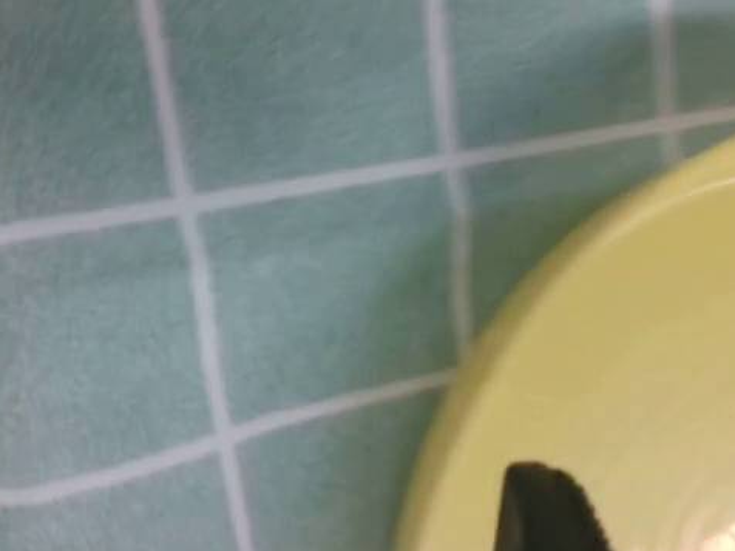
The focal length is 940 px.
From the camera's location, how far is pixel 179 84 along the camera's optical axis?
166mm

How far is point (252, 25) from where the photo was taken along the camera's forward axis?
0.553 feet

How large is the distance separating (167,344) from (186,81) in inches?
1.87

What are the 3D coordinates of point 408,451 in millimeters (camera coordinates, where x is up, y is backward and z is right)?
(-36, -191, 8)

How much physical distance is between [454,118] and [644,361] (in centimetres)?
7.2

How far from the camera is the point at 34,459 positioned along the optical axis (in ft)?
0.541

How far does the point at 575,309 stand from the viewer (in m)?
0.202

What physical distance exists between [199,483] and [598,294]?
0.304ft

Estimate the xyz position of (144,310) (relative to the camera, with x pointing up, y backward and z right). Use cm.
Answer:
(-0.6, -16.9, -4.0)

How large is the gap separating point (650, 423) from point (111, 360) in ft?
0.399

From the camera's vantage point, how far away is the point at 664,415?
0.711 ft

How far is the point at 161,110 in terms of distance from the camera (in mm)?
165

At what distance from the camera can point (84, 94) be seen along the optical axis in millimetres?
160

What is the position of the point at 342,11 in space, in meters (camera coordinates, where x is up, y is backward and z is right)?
(0.048, -0.174, -0.005)

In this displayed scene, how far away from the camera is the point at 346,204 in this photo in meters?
0.180

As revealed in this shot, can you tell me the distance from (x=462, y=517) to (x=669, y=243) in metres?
0.075

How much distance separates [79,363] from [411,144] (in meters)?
0.075

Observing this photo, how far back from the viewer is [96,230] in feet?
0.537
